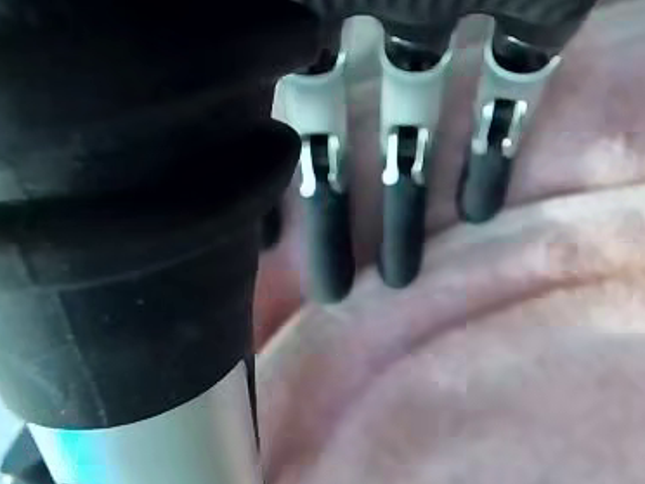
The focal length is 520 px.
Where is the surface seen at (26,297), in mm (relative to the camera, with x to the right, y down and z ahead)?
(-34, 6, 67)

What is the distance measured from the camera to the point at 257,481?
108 millimetres

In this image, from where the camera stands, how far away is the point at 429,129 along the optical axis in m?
0.155

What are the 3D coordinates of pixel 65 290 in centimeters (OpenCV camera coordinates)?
(-2.8, 0.5, 6.2)

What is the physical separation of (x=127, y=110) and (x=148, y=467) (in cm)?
5.7

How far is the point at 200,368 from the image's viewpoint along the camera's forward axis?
3.17 inches

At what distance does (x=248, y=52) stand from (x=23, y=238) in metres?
0.030

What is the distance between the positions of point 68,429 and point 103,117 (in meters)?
0.051

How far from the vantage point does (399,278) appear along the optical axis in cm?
17.7

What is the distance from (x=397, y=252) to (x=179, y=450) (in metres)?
0.104

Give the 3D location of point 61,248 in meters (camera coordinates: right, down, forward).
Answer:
(-0.026, 0.001, 0.056)

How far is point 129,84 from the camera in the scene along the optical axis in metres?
0.049

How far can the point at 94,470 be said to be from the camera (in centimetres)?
8.1

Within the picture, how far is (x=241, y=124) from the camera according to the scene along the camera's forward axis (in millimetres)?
63

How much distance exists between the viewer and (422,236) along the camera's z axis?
173 millimetres

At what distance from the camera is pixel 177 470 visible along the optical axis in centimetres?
8.6
